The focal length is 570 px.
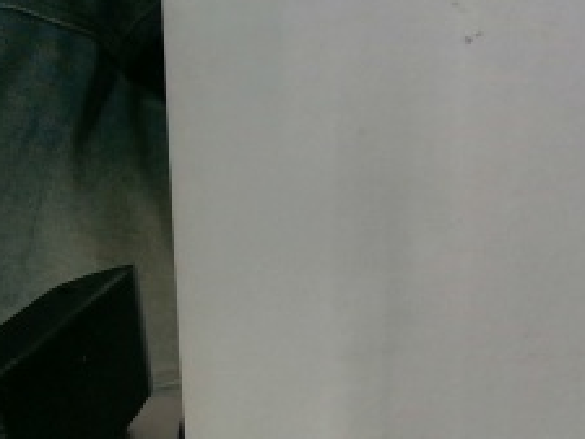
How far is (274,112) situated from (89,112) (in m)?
0.179

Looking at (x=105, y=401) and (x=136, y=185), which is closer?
(x=105, y=401)

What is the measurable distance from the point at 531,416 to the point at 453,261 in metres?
0.071

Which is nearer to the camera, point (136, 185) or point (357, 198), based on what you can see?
point (357, 198)

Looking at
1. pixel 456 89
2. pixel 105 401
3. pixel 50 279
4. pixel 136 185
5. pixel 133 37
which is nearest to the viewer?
pixel 105 401

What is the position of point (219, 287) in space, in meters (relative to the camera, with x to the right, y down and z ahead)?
(-0.028, 0.027, 0.231)

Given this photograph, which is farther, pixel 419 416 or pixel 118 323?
pixel 419 416

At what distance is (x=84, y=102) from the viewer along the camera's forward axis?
366 millimetres

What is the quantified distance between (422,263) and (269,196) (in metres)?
0.066

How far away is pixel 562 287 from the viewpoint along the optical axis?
0.694 ft

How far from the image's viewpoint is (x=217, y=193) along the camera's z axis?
0.760ft

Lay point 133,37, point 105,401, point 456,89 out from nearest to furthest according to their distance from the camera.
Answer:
point 105,401 → point 456,89 → point 133,37

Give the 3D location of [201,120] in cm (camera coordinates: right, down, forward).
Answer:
(-3.5, -3.9, 23.3)

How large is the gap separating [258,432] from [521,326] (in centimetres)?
11.4

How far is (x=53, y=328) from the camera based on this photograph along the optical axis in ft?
0.243

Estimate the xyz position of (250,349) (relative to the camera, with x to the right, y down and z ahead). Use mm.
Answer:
(-16, 52, 229)

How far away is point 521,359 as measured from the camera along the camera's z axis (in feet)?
0.700

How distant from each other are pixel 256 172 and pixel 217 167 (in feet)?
0.051

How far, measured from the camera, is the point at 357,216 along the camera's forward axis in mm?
224

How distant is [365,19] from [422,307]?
0.116m

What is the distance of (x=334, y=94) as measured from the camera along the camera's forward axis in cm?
22.6

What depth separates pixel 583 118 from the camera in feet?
0.693

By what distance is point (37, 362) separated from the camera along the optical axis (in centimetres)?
7.0
